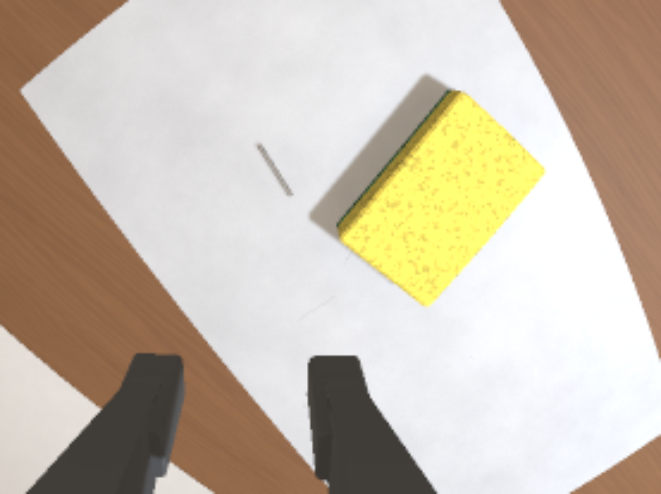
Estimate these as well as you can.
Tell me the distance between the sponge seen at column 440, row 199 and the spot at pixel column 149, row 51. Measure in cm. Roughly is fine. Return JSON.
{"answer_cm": 20}
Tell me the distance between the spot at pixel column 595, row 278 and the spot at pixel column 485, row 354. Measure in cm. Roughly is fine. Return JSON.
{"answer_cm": 10}
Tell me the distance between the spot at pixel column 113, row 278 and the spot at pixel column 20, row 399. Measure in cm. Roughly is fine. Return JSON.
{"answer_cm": 111}
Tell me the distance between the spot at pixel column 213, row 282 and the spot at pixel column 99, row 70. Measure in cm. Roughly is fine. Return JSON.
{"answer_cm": 16}
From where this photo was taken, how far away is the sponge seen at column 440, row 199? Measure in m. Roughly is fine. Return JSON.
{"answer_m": 0.34}
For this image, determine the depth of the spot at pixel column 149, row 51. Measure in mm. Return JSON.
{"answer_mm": 331}
